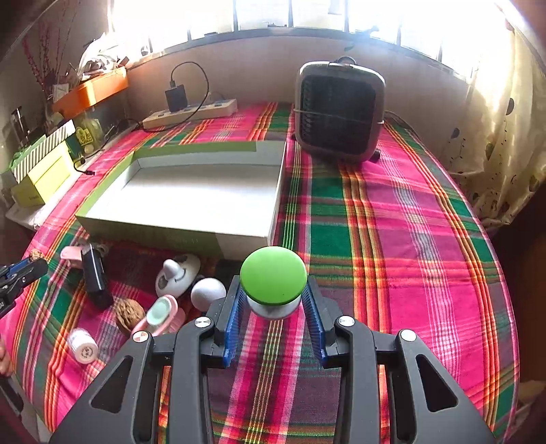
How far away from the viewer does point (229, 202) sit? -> 221 mm.
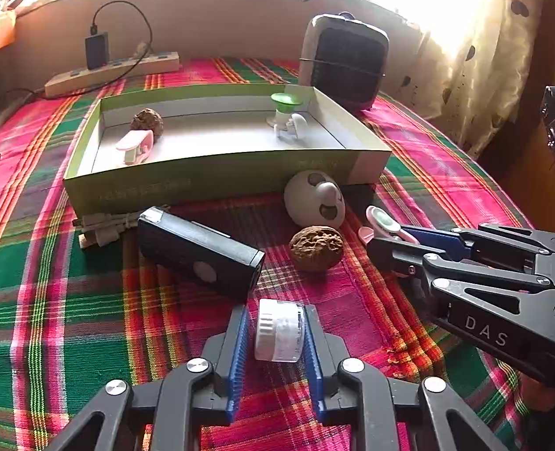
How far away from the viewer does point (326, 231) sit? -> 147 mm.
